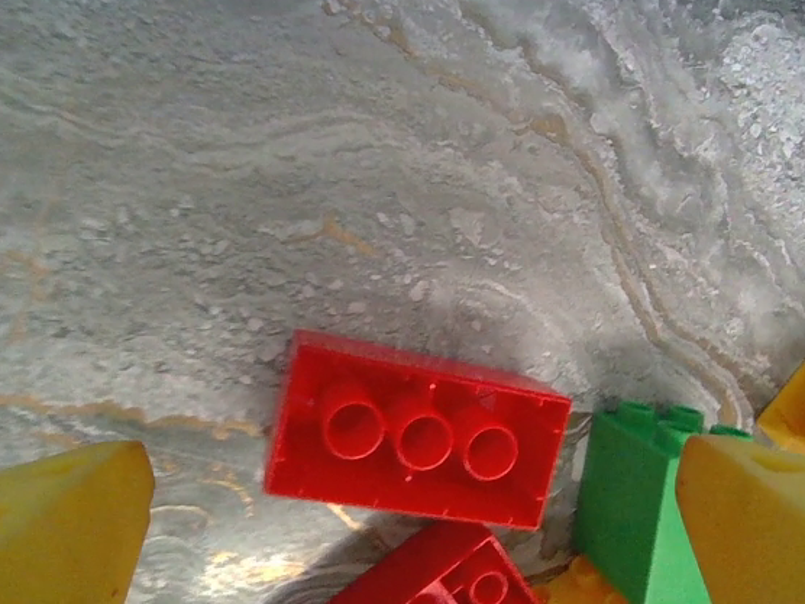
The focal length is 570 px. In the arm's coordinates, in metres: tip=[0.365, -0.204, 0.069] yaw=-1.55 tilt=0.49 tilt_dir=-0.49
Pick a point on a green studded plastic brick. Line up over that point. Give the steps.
Green studded plastic brick: pixel (630, 530)
Spot straight below the gripper: (376, 417)
Error right in the picture ≈ 0.062 m
Error up in the picture ≈ -0.033 m
Picture right, in the arm's axes = (cos(yaw), sin(yaw)) = (cos(-1.55), sin(-1.55)) = (0.021, -1.000)
Picture up, in the arm's axes = (-sin(yaw), cos(yaw)) = (1.000, 0.021)
Move = error right · picture right + error up · picture up = 0.062 · (0.021, -1.000) + (-0.033) · (1.000, 0.021) = (-0.032, -0.063) m
Target = tip + move = (0.365, -0.204) + (-0.032, -0.063) = (0.333, -0.267) m
Length of the move = √((-0.032)² + (-0.063)²) = 0.071 m
Already lined up (within 0.02 m)? 0.071 ≥ 0.02, so no
